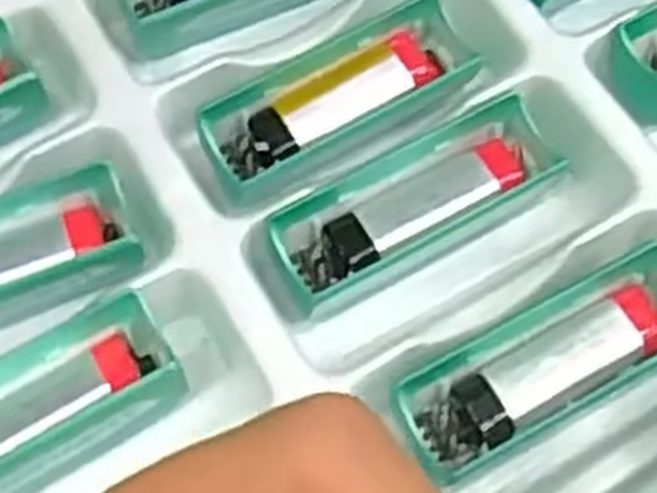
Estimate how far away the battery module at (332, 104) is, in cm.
31.9
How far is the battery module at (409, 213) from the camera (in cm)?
30.5
